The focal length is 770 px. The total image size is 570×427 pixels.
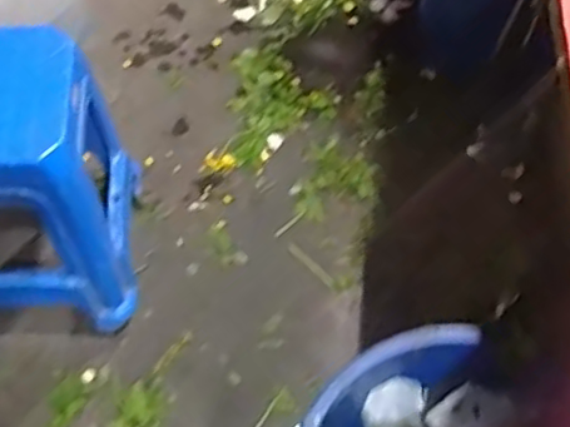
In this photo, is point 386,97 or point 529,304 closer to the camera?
point 529,304

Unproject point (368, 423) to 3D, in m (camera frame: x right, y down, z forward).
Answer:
(0.117, 0.295, 1.088)

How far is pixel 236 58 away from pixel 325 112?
0.272 meters

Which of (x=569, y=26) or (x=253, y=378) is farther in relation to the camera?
(x=253, y=378)

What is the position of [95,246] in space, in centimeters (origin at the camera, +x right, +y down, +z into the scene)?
(-35.4, 6.1, 142.0)

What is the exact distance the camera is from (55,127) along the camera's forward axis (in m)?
1.097

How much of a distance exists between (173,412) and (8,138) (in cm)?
59.2

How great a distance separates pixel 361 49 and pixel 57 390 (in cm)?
108.9

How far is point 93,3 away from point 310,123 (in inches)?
25.07

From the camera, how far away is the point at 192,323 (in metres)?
1.495

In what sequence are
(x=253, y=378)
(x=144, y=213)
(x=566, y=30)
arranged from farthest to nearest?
(x=144, y=213) > (x=253, y=378) > (x=566, y=30)

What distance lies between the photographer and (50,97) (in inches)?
44.59

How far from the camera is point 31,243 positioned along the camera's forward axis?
1554 mm

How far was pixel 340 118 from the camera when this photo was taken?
180.8 cm

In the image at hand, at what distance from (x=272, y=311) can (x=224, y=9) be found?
2.824ft

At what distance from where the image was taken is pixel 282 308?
1.514m

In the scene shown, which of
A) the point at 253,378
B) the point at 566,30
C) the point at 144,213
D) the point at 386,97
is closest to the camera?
the point at 566,30

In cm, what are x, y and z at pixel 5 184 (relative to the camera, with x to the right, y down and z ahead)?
(-40.5, -4.2, 109.5)

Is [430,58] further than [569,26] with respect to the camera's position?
Yes

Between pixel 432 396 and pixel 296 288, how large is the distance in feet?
1.785

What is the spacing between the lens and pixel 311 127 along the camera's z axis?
1787 millimetres

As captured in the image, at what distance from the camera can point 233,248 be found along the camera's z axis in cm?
159.1

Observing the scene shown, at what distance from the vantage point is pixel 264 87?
182.3 centimetres
